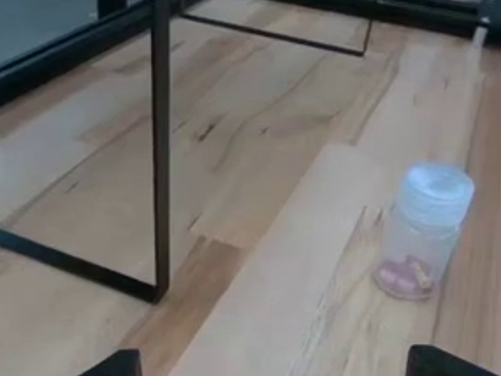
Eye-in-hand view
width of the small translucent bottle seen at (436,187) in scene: 3 cm
